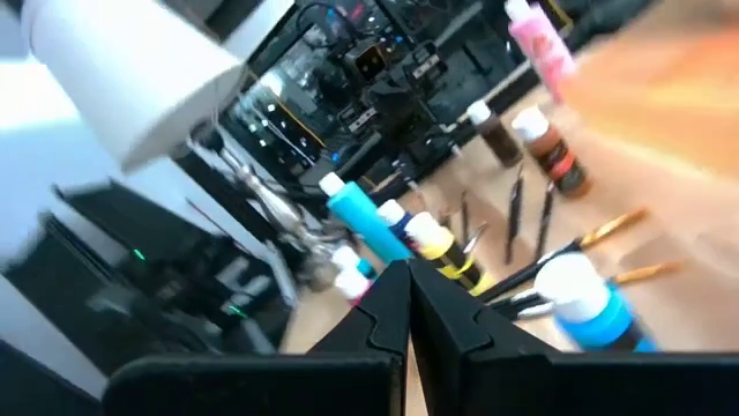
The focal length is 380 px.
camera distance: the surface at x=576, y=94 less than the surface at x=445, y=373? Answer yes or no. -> no
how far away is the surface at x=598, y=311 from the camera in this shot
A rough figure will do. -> about 18 centimetres
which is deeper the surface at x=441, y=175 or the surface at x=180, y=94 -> the surface at x=441, y=175
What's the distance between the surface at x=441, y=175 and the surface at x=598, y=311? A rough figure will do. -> about 52 centimetres
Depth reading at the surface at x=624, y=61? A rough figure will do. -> about 43 centimetres
